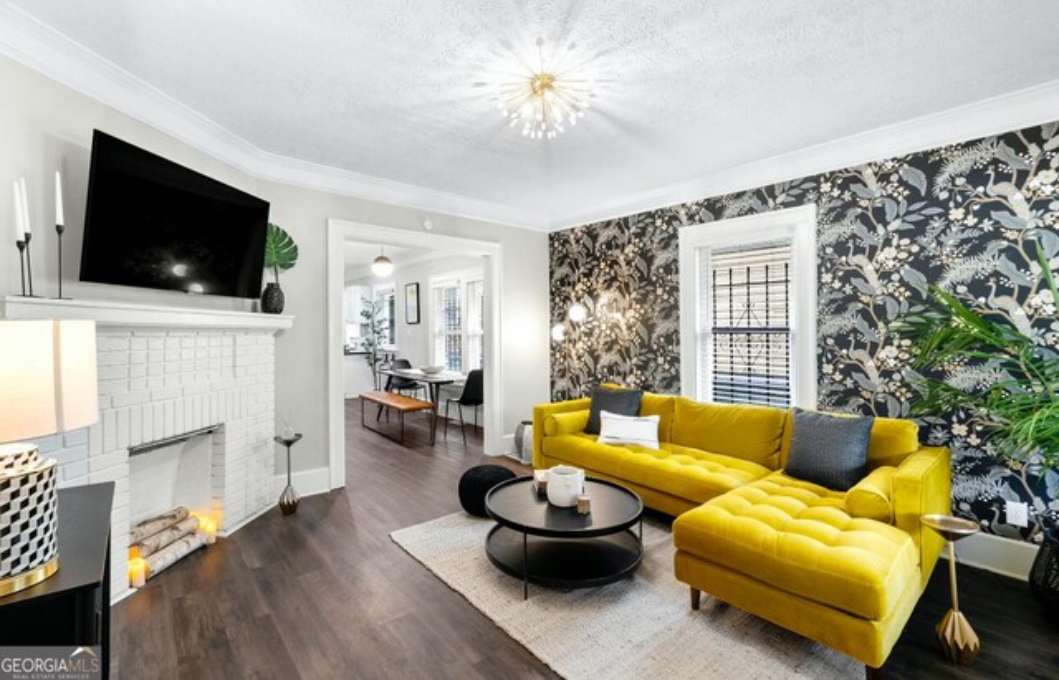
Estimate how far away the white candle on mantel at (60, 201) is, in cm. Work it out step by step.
Endpoints: (58, 170), (60, 231)
Actual size ≈ 27.6 cm
Size in the image = √((60 − 58)² + (231 − 170)²) = 61 px
Focal length ≈ 470 px
Depth = focal length × actual size ÷ size in the image = 470 × 27.6 ÷ 61 = 212.7 cm
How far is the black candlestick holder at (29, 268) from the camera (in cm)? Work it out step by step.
Endpoints: (27, 231), (31, 297)
Actual size ≈ 29.2 cm
Size in the image = √((31 − 27)² + (297 − 231)²) = 66 px
Depth = focal length × actual size ÷ size in the image = 470 × 29.2 ÷ 66 = 207.9 cm
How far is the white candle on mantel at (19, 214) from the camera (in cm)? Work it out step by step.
Endpoints: (17, 181), (19, 241)
Actual size ≈ 25.5 cm
Size in the image = √((19 − 17)² + (241 − 181)²) = 60 px
Depth = focal length × actual size ÷ size in the image = 470 × 25.5 ÷ 60 = 199.8 cm
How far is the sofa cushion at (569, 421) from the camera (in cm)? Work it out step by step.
Endpoints: (543, 426), (588, 420)
Actual size ≈ 38.7 cm
Size in the image = √((588 − 543)² + (426 − 420)²) = 45 px
Depth = focal length × actual size ÷ size in the image = 470 × 38.7 ÷ 45 = 404.2 cm
